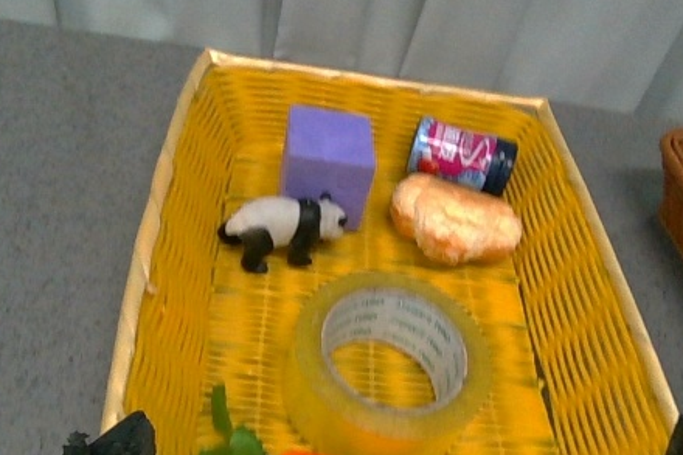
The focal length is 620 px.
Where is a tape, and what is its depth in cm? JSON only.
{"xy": [399, 311], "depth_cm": 37.2}
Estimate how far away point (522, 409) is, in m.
0.390
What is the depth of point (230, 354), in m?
0.373
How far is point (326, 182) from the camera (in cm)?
41.6
